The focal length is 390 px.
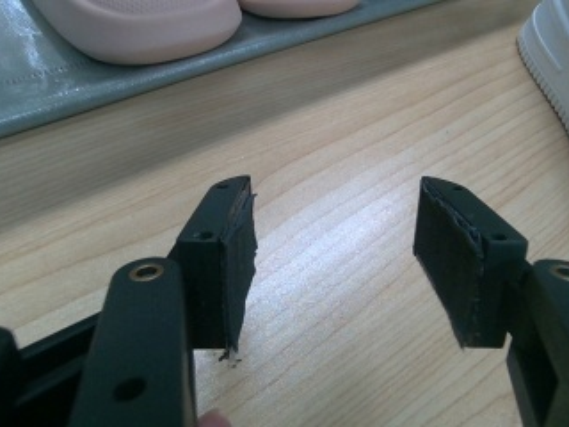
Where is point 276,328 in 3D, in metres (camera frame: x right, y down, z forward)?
(-0.003, 0.041, 0.138)

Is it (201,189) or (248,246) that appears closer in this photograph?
(248,246)

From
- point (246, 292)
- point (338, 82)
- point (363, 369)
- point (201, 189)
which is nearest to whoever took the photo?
point (246, 292)

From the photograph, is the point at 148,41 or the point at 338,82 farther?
the point at 338,82

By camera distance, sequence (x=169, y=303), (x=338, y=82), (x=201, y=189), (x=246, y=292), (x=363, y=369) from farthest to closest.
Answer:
(x=338, y=82), (x=201, y=189), (x=363, y=369), (x=246, y=292), (x=169, y=303)

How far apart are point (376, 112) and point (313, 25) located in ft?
0.220

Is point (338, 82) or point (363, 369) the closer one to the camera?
point (363, 369)

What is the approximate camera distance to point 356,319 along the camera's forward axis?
5.66 inches

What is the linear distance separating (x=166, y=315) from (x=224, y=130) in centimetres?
13.3

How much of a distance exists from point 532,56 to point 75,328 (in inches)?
11.58

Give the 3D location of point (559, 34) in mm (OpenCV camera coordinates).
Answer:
(167, -109, 221)

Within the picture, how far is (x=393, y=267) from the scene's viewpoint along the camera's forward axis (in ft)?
0.515

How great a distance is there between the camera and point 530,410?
0.064 meters

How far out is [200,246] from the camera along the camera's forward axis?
0.258ft

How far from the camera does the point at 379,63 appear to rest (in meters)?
0.229

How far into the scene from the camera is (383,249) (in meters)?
0.161

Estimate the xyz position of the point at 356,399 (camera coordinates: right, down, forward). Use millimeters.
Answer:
(24, 63, 129)

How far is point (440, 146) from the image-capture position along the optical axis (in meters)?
0.198

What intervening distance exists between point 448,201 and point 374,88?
0.142m

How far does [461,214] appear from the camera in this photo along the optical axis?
0.085m

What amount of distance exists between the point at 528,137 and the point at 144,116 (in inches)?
8.17

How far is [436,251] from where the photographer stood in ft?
0.315

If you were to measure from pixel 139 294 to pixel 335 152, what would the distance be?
135mm
